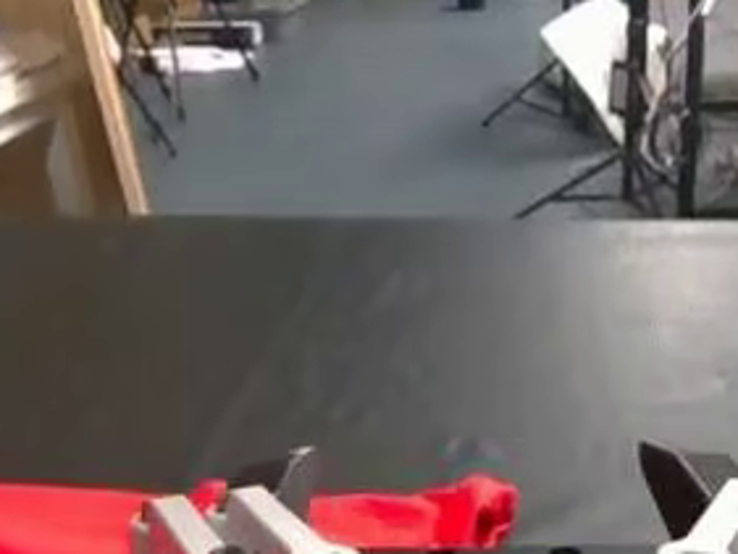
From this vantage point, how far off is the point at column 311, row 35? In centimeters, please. 519 centimetres
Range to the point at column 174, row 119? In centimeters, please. 382 centimetres
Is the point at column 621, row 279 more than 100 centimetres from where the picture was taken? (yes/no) No
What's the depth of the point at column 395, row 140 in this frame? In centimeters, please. 332 centimetres
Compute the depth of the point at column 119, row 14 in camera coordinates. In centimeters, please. 420 centimetres
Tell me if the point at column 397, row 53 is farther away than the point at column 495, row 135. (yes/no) Yes
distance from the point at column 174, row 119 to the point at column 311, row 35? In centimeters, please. 164 centimetres
